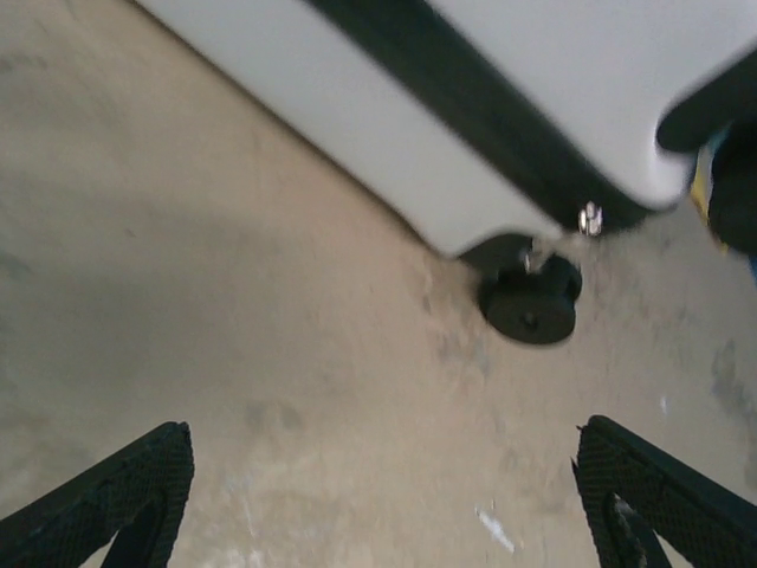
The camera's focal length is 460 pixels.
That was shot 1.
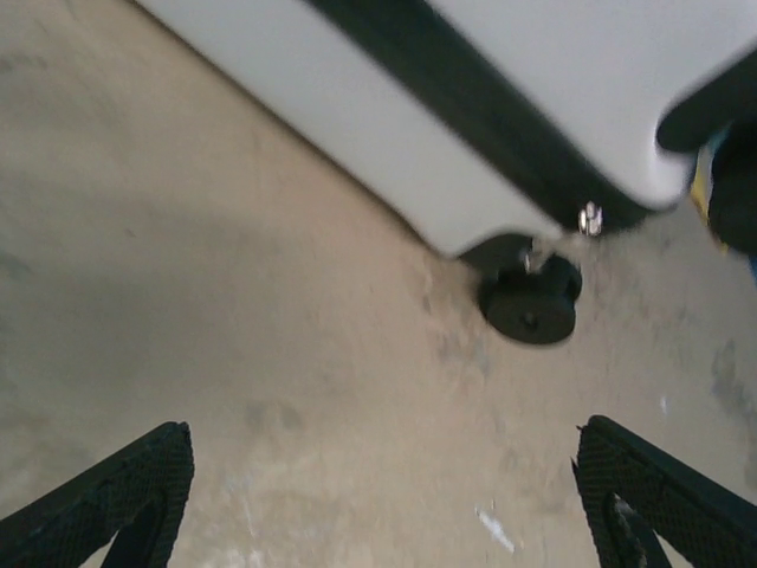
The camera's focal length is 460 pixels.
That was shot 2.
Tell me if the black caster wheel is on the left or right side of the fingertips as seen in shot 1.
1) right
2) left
1) right
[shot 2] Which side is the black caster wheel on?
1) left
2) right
2) right
